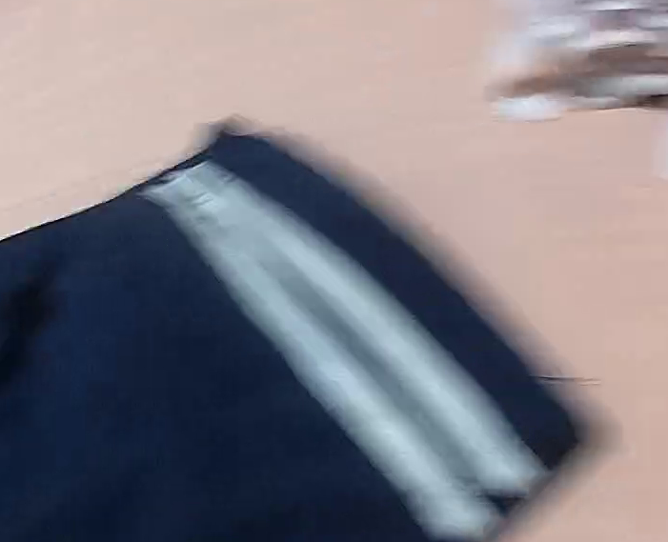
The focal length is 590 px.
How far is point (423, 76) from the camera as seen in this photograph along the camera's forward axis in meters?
0.315

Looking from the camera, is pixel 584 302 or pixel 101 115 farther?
pixel 101 115

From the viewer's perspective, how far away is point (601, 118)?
0.268 m

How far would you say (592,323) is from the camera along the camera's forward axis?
0.203 m

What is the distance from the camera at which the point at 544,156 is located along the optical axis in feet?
0.849

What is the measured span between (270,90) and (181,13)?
180 mm

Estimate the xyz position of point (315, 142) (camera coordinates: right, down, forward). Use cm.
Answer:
(-0.8, -6.7, 29.9)

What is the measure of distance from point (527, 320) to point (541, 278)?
0.067 feet

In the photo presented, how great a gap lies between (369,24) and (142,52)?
180mm

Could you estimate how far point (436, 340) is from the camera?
21.1cm

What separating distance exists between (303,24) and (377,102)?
0.119m

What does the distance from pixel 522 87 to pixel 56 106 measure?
1.103 ft

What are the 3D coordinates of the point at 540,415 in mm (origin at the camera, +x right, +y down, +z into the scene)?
(71, 46, 186)

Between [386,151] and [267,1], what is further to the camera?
[267,1]

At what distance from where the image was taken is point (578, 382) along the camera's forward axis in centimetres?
19.1

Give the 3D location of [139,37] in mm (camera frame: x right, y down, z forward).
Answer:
(-151, -202, 444)

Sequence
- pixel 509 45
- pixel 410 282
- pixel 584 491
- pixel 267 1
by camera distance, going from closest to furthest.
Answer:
pixel 584 491
pixel 410 282
pixel 509 45
pixel 267 1

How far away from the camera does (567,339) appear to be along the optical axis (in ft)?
0.663

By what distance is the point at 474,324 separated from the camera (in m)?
0.213

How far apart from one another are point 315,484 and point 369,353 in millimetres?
53

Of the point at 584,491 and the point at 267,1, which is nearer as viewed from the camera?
the point at 584,491

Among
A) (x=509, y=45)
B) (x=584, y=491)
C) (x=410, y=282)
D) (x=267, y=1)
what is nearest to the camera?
(x=584, y=491)

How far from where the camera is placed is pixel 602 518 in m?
0.161
